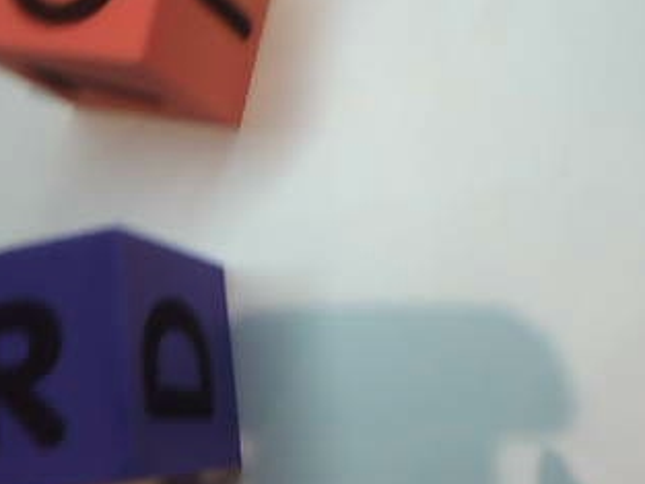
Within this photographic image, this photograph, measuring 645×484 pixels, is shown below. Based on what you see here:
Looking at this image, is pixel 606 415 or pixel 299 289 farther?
pixel 299 289

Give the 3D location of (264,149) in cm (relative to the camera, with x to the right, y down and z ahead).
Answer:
(-1.5, -2.4, 24.0)

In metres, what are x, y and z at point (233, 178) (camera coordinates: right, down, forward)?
(-0.023, -0.016, 0.241)

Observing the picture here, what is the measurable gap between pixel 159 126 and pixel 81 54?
0.05 metres

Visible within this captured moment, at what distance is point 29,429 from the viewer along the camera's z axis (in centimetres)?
18.8

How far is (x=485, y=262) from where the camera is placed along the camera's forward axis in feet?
0.71

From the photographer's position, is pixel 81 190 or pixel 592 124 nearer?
pixel 592 124

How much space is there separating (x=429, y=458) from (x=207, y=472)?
2.13 inches

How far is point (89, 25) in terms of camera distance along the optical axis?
202mm

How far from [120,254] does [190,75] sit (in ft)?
0.16

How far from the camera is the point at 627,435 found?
20.1cm

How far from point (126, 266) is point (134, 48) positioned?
4.6cm

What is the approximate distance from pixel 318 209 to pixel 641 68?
0.278 ft

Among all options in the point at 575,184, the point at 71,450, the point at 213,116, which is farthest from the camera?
the point at 213,116

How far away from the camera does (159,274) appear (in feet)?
0.67

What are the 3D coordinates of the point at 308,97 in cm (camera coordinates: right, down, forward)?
(-0.4, -3.7, 23.9)

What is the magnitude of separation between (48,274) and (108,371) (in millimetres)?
24

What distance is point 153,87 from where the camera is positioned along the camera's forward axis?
21.6 cm

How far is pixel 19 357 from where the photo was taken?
0.629 ft

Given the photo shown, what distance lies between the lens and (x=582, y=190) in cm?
21.2

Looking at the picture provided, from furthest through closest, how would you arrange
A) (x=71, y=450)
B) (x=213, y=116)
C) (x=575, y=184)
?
(x=213, y=116) > (x=575, y=184) > (x=71, y=450)

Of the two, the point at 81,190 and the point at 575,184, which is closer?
the point at 575,184

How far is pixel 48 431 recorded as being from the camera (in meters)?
0.19
